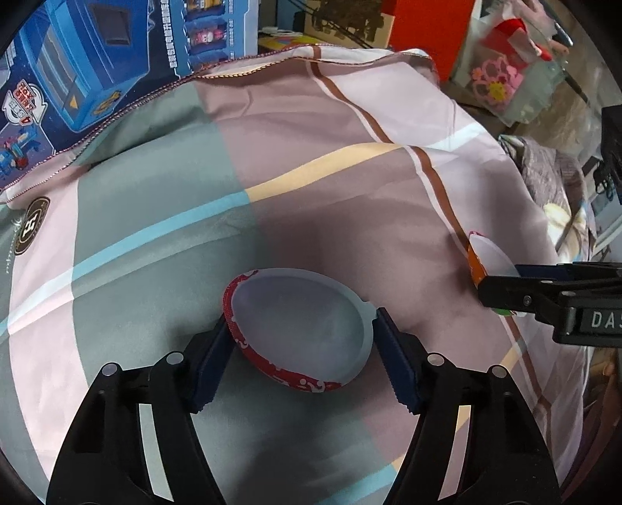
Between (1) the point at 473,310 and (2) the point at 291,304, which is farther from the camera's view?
(1) the point at 473,310

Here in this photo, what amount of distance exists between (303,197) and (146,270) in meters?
0.120

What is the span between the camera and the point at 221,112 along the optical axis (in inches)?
7.78

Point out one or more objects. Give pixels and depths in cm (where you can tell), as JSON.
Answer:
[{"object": "blue toy box", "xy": [78, 77]}, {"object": "patchwork cloth", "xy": [272, 174], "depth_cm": 17.3}]

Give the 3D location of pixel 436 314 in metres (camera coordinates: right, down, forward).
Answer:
(0.086, 0.040, 0.135)

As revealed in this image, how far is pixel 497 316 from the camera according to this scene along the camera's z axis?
0.136m

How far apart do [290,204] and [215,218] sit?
0.173ft

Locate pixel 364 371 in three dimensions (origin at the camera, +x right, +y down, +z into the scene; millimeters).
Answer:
(33, 65, 117)

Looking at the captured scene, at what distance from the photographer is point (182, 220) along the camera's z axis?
0.150 meters

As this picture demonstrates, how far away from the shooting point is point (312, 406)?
106 mm

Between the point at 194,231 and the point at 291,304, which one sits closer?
the point at 291,304

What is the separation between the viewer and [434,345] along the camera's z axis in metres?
0.126

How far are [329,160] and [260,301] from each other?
0.383 ft

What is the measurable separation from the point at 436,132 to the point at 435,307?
0.173 metres

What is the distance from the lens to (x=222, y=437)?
9.2cm

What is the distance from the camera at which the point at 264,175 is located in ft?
0.565

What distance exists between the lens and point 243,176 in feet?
0.559

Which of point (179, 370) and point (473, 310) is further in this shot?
point (473, 310)
